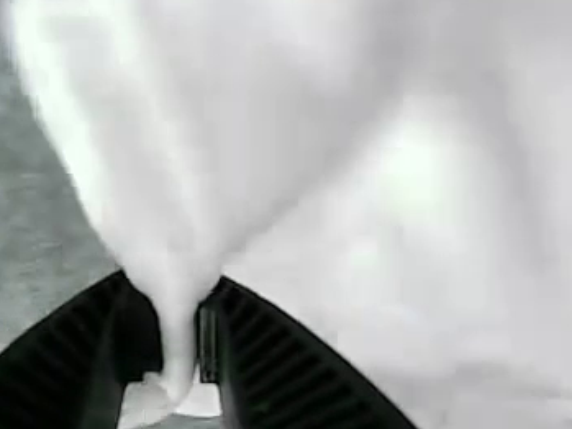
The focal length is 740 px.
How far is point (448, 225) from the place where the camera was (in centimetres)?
17.2

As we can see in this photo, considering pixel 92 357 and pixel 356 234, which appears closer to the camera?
pixel 92 357

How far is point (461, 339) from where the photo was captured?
0.631 feet

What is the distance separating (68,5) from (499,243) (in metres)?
0.11

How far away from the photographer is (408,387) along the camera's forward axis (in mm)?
203

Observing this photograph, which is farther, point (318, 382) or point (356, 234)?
point (356, 234)

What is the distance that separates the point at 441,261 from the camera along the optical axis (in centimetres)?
17.8

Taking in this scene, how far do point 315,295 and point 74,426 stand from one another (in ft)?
0.32

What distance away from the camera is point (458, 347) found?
194 millimetres

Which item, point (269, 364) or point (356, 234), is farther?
point (356, 234)

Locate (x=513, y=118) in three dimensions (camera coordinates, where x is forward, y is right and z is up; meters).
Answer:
(0.162, 0.047, 0.020)

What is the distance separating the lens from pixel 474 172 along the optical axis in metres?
0.17

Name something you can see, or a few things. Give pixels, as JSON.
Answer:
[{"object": "shirt", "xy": [384, 108]}]

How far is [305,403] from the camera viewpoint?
9.8 cm

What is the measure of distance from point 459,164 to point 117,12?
0.260 ft

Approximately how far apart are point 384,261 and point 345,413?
0.273 ft

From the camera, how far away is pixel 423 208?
17.0 cm

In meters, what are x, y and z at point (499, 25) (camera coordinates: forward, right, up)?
(0.150, 0.041, 0.037)
